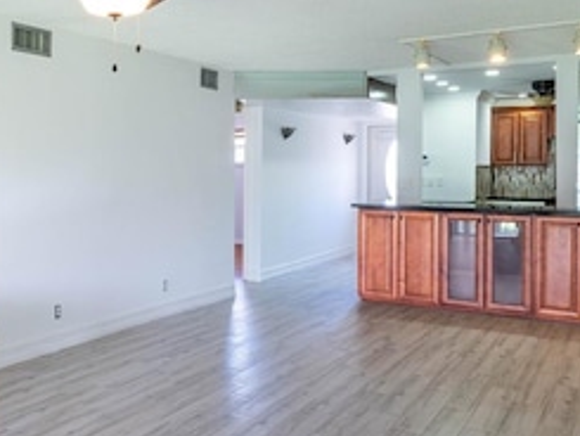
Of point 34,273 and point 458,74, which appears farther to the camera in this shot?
point 458,74

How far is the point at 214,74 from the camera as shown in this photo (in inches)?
274

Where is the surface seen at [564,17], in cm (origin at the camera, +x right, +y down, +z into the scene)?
(187, -136, 502)

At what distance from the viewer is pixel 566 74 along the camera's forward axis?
21.6 ft

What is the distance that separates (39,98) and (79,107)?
41cm

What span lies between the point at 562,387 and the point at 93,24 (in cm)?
405

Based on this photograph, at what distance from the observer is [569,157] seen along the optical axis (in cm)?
658

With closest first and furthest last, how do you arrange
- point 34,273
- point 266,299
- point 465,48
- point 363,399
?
point 363,399 → point 34,273 → point 465,48 → point 266,299

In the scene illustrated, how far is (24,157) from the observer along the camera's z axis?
4.81m

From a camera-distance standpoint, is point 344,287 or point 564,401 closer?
point 564,401

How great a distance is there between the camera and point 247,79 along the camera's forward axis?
23.8 ft

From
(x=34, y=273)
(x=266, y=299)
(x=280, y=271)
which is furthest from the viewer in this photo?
(x=280, y=271)

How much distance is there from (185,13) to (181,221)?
2.35 meters

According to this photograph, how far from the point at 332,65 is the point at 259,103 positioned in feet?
5.57

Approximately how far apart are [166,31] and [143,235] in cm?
177

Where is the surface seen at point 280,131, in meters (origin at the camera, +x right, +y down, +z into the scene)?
(-0.16, -1.09, 8.93)

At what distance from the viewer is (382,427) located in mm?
3569

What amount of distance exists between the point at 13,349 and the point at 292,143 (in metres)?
5.41

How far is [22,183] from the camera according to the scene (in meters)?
4.79

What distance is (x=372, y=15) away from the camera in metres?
4.88

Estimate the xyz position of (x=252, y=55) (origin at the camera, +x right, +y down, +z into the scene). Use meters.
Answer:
(-0.37, -1.45, 6.33)

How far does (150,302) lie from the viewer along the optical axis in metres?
6.14
